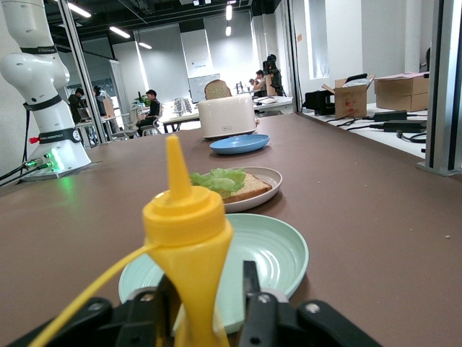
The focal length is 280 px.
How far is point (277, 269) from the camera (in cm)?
28.9
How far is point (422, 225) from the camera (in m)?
0.339
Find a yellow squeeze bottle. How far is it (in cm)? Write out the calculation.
Pixel: (188, 228)
Edge pixels: (145, 241), (230, 241)
Span in pixels = 230 - 145 = 85 px
True span: about 3.5 cm
Distance from the camera = focal length * true span / span in pixels = 280 * 3.5 / 85 = 11.5 cm
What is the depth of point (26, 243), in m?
0.471
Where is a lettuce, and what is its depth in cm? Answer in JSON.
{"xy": [224, 181], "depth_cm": 43.9}
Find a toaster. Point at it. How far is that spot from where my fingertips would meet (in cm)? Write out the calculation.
Where the fingertips would meet: at (214, 276), depth: about 16.4 cm
Toaster: at (228, 116), depth: about 112.8 cm
Forward = object depth - fingertip depth = 112.8 - 16.4 = 96.4 cm
Right of the fingertips: about -0.7 cm
Down from the fingertips: about -29.7 cm
Straight-line distance = sqrt(forward^2 + right^2 + down^2) = sqrt(96.4^2 + (-0.7)^2 + (-29.7)^2) = 100.9 cm
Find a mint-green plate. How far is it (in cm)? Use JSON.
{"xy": [265, 240], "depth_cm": 34.7}
